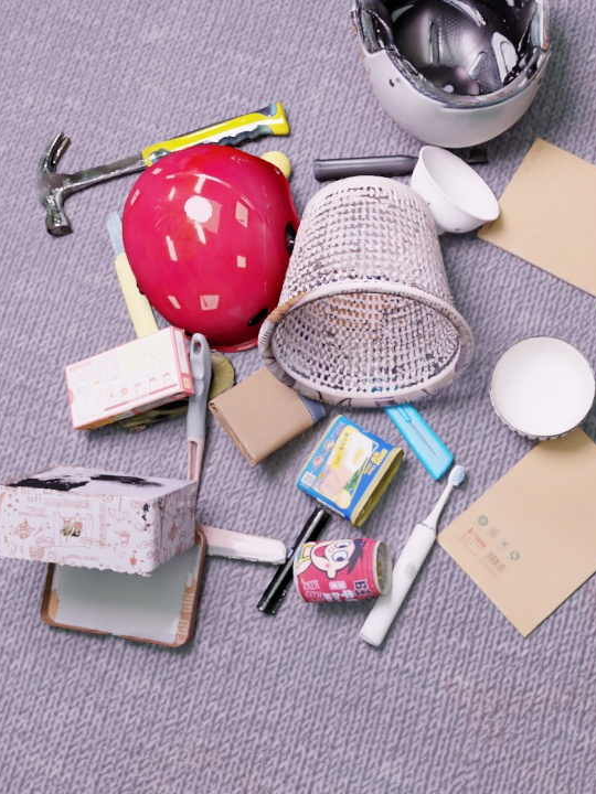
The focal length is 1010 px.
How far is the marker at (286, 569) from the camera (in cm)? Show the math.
Edge pixels: (324, 508), (263, 613)
True size across the view ≈ 13.7 cm
Size in pixels = sqrt((324 - 263)^2 + (613 - 508)^2) = 121 px
Distance from the camera = focal length * true size / size in pixels = 1010 * 13.7 / 121 = 114.4 cm
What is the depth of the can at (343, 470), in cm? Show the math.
Edge pixels: (371, 433), (326, 508)
True size across the view ≈ 9.9 cm
Size in pixels = sqrt((371 - 326)^2 + (508 - 433)^2) = 87 px
Distance from the camera = focal length * true size / size in pixels = 1010 * 9.9 / 87 = 114.9 cm
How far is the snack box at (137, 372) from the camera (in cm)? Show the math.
Edge pixels: (68, 400), (189, 359)
True size across the view ≈ 14.4 cm
Size in pixels = sqrt((189 - 68)^2 + (400 - 359)^2) = 128 px
Distance from the camera = focal length * true size / size in pixels = 1010 * 14.4 / 128 = 113.6 cm
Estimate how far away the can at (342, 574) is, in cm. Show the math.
Edge pixels: (294, 574), (391, 566)
True size across the view ≈ 10.6 cm
Size in pixels = sqrt((391 - 294)^2 + (574 - 566)^2) = 97 px
Distance from the camera = focal length * true size / size in pixels = 1010 * 10.6 / 97 = 110.4 cm
